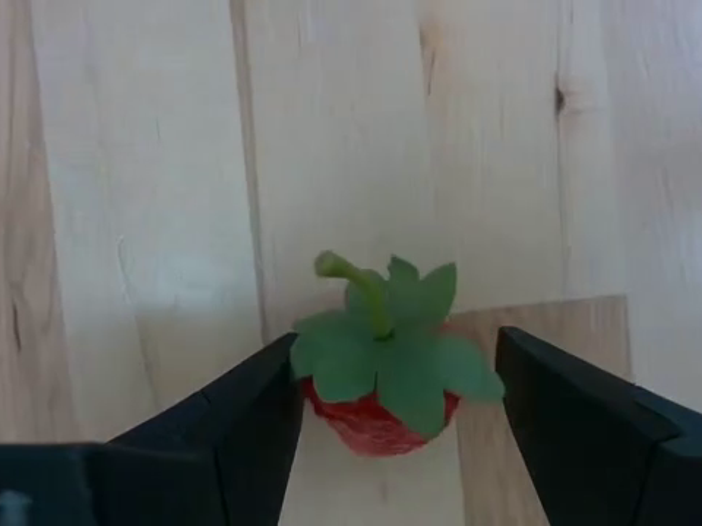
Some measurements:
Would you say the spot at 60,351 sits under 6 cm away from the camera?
No
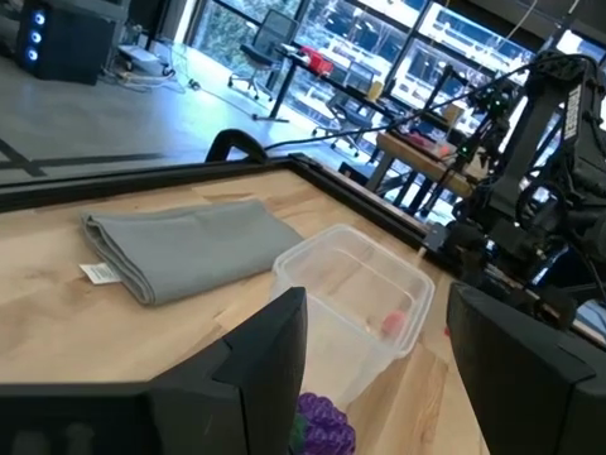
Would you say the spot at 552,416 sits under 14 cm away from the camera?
Yes
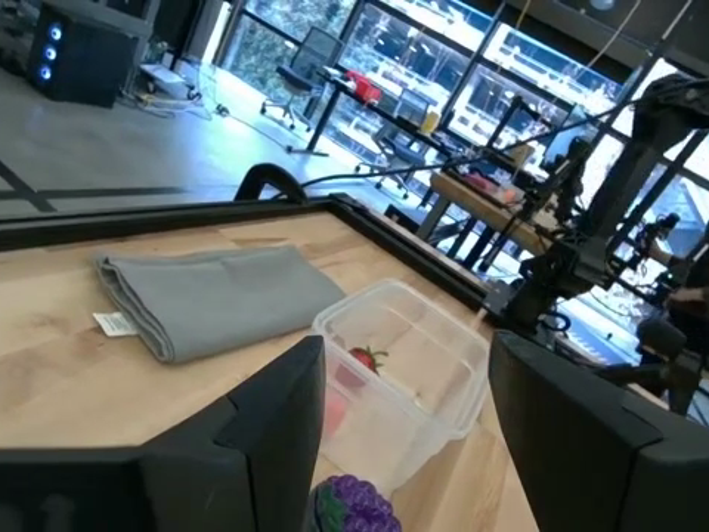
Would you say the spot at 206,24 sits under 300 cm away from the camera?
No
